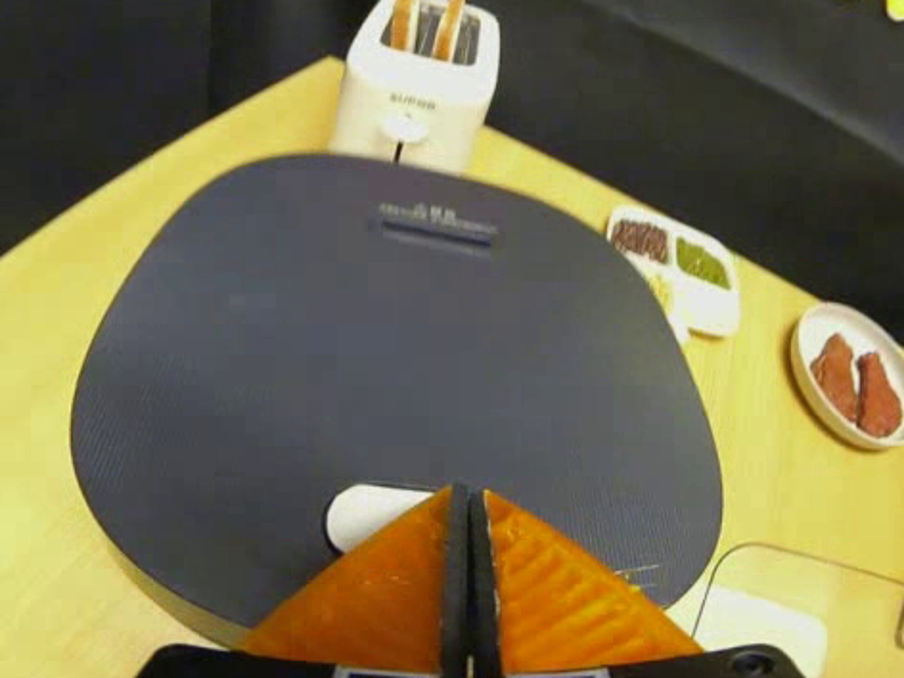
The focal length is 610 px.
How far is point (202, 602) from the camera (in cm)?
12.2
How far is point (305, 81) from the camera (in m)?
0.654
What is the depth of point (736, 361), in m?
0.542
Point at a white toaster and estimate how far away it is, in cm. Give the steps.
Location: (408, 96)
Endpoints: (344, 66), (491, 95)
Size in the image = √((491 - 344)² + (95 - 66)²) = 150 px
Real size ≈ 11.1 cm
Depth = focal length · real size / size in the image = 610 · 11.1 / 150 = 45.1 cm
